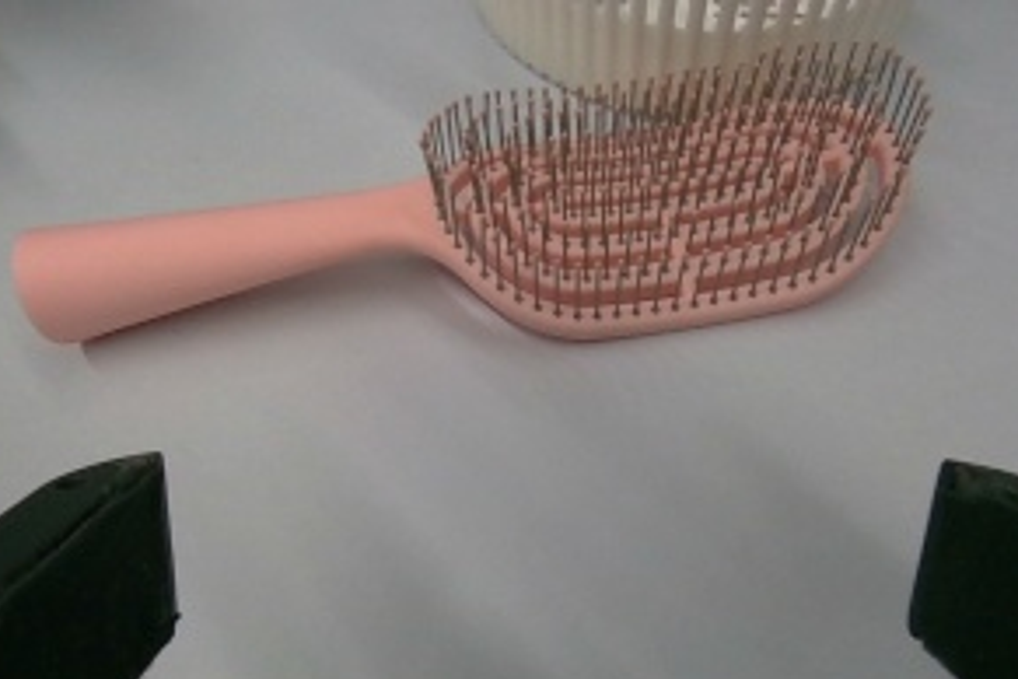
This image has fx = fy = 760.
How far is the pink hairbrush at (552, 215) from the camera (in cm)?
18.8
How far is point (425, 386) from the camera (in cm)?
18.8
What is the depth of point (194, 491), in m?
0.178
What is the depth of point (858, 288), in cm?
19.1
